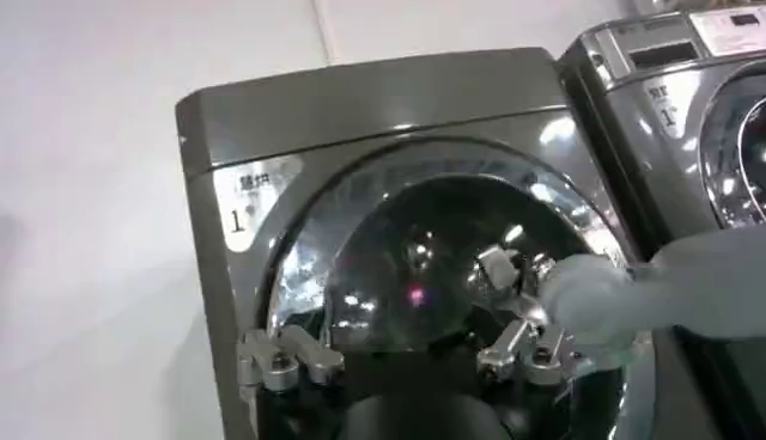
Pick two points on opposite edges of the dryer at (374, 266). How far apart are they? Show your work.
Real size ≈ 57.7 cm
Edge pixels: (203, 288), (624, 235)
Size in pixels = sqrt((624 - 203)^2 + (288 - 235)^2) = 424 px
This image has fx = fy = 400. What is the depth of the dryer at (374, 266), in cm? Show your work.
Distance from the camera = focal length * real size / size in pixels = 400 * 57.7 / 424 = 54.4 cm
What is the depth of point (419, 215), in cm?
55.4
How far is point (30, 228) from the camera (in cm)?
101.5
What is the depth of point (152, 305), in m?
1.001
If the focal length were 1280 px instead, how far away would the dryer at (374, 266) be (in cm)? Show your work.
Distance from the camera = focal length * real size / size in pixels = 1280 * 57.7 / 424 = 174.2 cm
